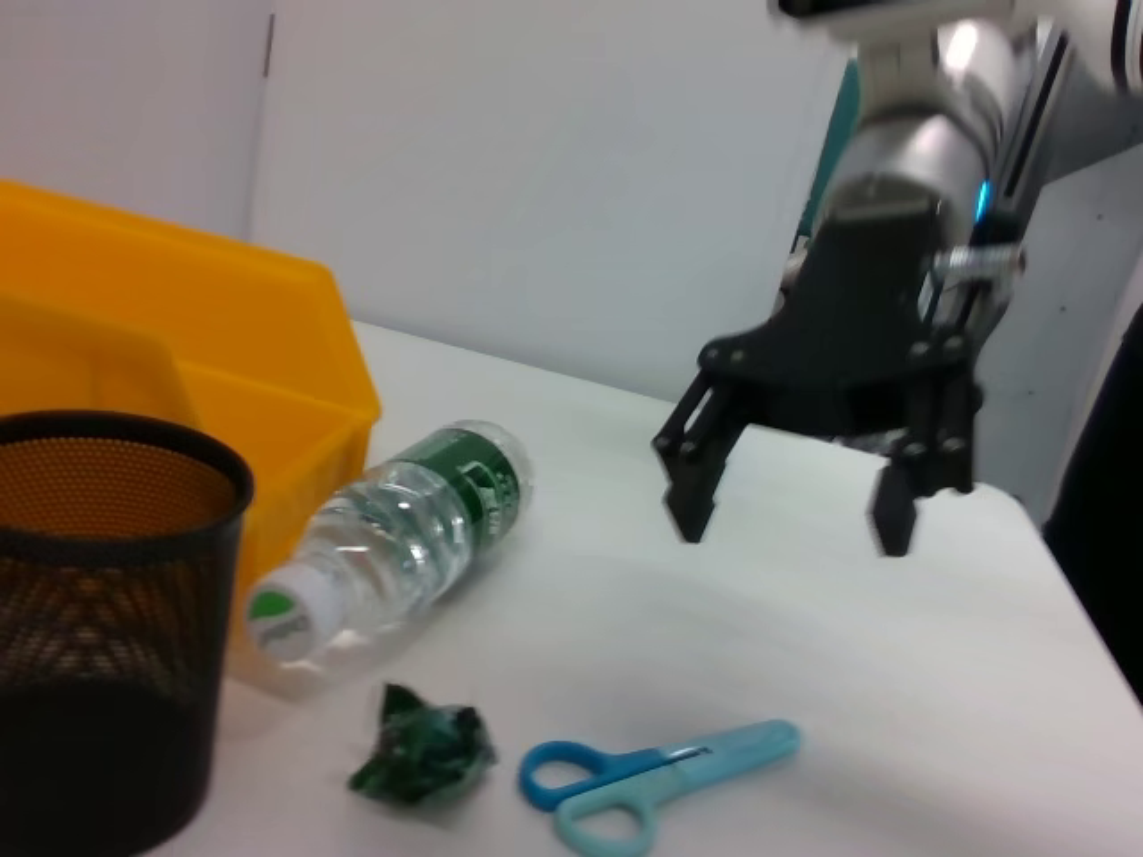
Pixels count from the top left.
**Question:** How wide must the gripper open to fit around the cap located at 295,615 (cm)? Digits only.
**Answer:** 3.4

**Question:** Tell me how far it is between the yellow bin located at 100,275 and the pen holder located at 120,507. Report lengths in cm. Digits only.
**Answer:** 19.8

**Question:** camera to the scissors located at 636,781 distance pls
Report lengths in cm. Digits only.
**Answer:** 37.4

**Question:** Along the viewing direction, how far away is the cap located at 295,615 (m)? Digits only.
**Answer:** 0.374

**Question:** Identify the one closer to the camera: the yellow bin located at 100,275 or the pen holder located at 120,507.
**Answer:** pen holder

